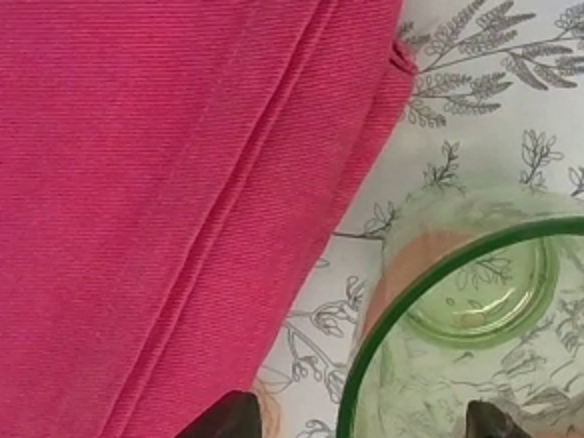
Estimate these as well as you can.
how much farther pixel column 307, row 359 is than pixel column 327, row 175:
1.8 in
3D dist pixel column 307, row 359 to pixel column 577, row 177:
4.5 in
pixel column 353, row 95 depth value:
9.1 in
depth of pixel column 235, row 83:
8.8 in
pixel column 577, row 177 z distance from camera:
10.3 in
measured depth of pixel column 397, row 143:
10.4 in
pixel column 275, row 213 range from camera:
9.3 in
